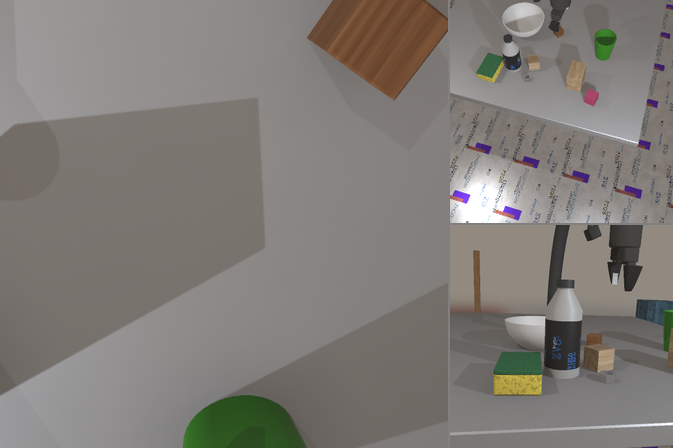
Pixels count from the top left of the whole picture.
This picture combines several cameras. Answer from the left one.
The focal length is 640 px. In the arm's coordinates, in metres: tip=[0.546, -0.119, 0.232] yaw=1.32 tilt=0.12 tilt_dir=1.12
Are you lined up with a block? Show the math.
Block: pixel (380, 38)
Spot straight below the gripper: (199, 126)
Offset right in the image ≈ 0.058 m
Offset up in the image ≈ 0.037 m
Image right, in the arm's axes = (cos(yaw), sin(yaw)) = (cos(1.32), sin(1.32)) = (0.248, 0.969)
Image up, in the arm's axes = (-sin(yaw), cos(yaw)) = (-0.969, 0.248)
Move = offset right * image right + offset up * image up = 0.058 * (0.248, 0.969) + 0.037 * (-0.969, 0.248) = (-0.021, 0.065) m
Target = tip + move = (0.546, -0.119) + (-0.021, 0.065) = (0.525, -0.054) m
Length of the move = sqrt((-0.021)^2 + 0.065^2) = 0.068 m
Lined up (within 0.02 m)? 0.068 >= 0.02, so no
